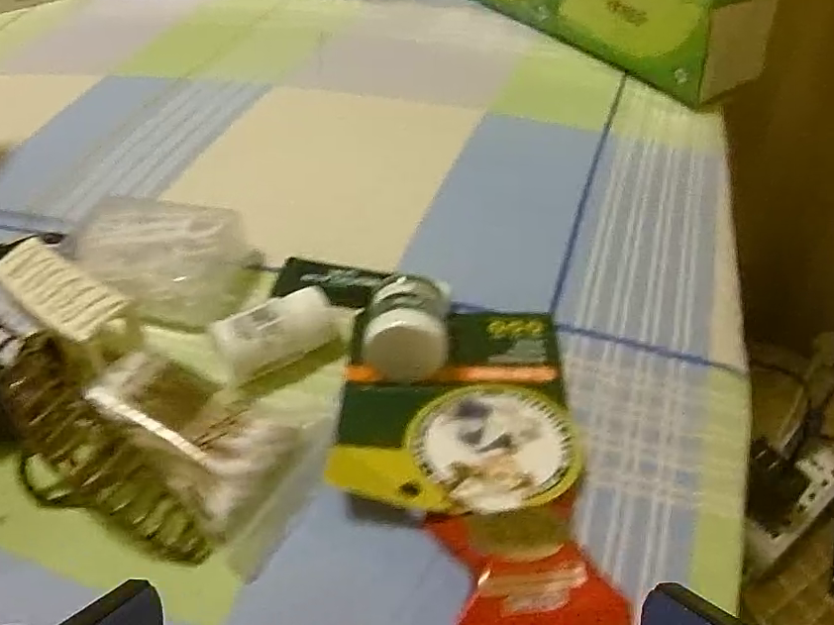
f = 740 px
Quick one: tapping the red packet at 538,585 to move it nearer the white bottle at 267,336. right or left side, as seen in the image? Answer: right
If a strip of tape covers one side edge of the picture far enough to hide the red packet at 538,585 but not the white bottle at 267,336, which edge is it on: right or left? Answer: right
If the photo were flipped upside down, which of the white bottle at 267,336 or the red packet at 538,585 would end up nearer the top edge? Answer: the red packet
